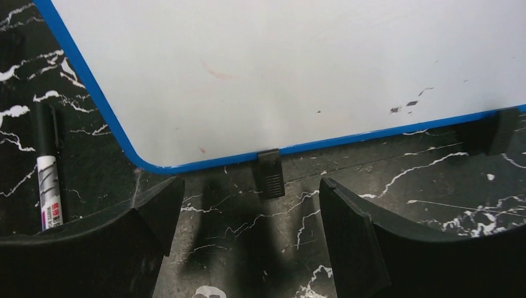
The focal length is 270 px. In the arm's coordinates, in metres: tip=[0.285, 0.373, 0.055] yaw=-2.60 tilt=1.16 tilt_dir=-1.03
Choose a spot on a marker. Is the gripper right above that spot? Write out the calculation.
Marker: pixel (43, 112)
Spot straight below the gripper: (251, 192)
Offset right in the picture ~ -0.146 m
Offset up in the picture ~ 0.055 m
Picture right, in the arm's axes = (cos(yaw), sin(yaw)) = (cos(-2.60), sin(-2.60)) = (-0.857, -0.516)
Picture up, in the arm's axes = (-sin(yaw), cos(yaw)) = (0.516, -0.857)
Move = offset right * picture right + offset up * picture up = -0.146 * (-0.857, -0.516) + 0.055 * (0.516, -0.857) = (0.154, 0.028) m
New position = tip + move = (0.285, 0.373) + (0.154, 0.028) = (0.439, 0.401) m
Distance to move = sqrt(0.154**2 + 0.028**2) = 0.157 m
Lined up (within 0.02 m)? 0.157 >= 0.02, so no
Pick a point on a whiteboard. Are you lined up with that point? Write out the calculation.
Whiteboard: pixel (223, 80)
Spot straight below the gripper: (251, 192)
Offset right in the picture ~ -0.011 m
Offset up in the picture ~ 0.044 m
Picture right, in the arm's axes = (cos(yaw), sin(yaw)) = (cos(-2.60), sin(-2.60)) = (-0.857, -0.516)
Picture up, in the arm's axes = (-sin(yaw), cos(yaw)) = (0.516, -0.857)
Move = offset right * picture right + offset up * picture up = -0.011 * (-0.857, -0.516) + 0.044 * (0.516, -0.857) = (0.032, -0.032) m
New position = tip + move = (0.285, 0.373) + (0.032, -0.032) = (0.317, 0.341) m
Distance to move = sqrt(0.032**2 + (-0.032)**2) = 0.045 m
Lined up (within 0.02 m)? 0.045 >= 0.02, so no
